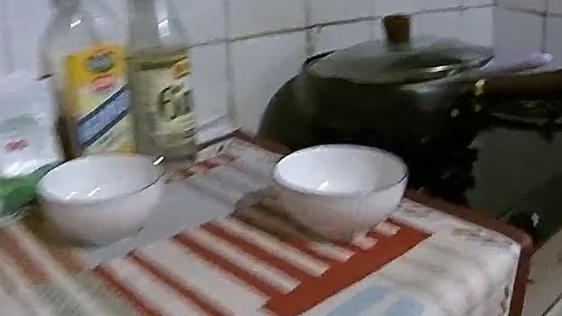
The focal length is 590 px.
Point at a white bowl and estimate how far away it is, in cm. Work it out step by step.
Position in the image: (339, 206)
Edges: (277, 192), (404, 192)
Size in the image = 404 - 277 = 127 px
Real size ≈ 10.9 cm
Depth = focal length × real size / size in the image = 590 × 10.9 / 127 = 50.6 cm
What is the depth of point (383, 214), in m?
0.502
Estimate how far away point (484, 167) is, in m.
0.803
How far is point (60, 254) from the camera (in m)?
0.515
